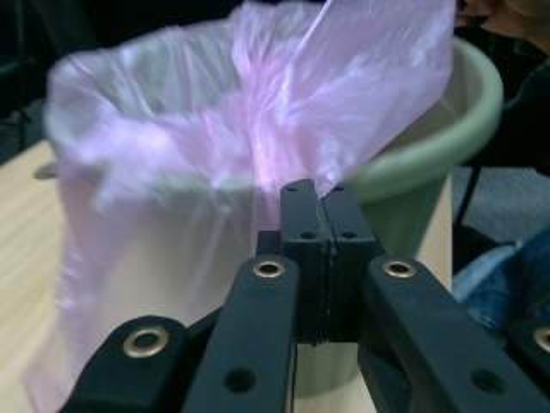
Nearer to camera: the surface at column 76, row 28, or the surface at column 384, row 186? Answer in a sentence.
In the depth comparison of the surface at column 76, row 28 and the surface at column 384, row 186, the closer one is the surface at column 384, row 186.

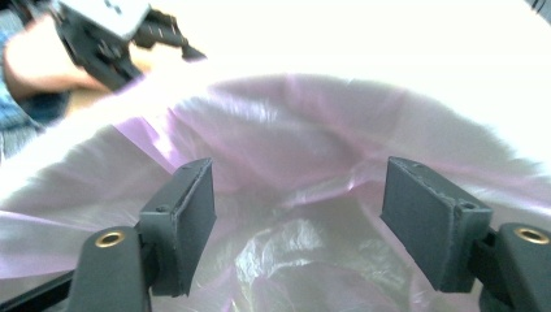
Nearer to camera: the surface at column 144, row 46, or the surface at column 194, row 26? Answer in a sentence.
In the depth comparison of the surface at column 144, row 46 and the surface at column 194, row 26, the closer one is the surface at column 144, row 46.

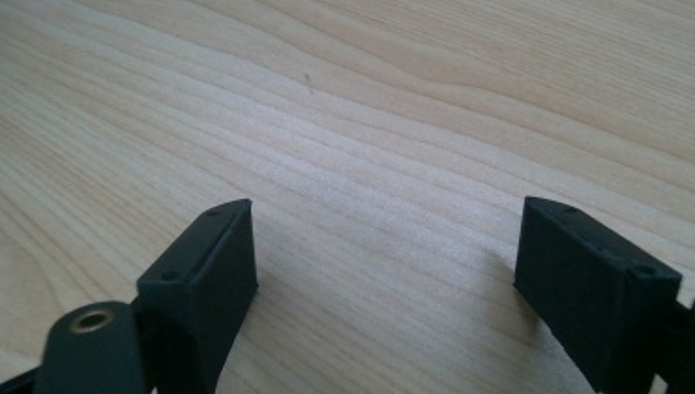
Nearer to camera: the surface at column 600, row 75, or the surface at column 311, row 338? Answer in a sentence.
In the depth comparison of the surface at column 600, row 75 and the surface at column 311, row 338, the closer one is the surface at column 311, row 338.

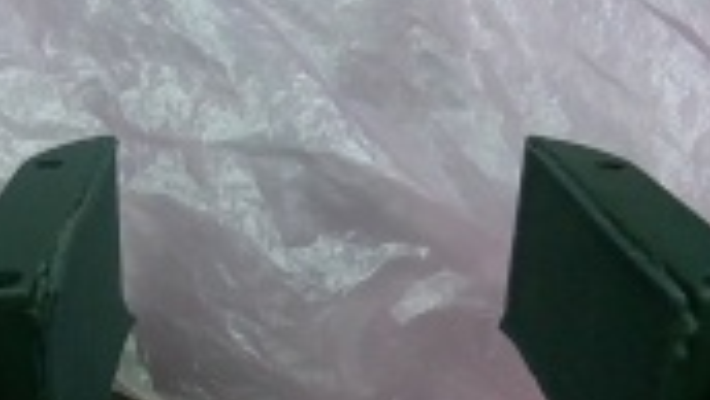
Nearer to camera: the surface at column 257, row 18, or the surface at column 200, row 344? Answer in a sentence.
In the depth comparison of the surface at column 257, row 18 and the surface at column 200, row 344, the closer one is the surface at column 200, row 344.

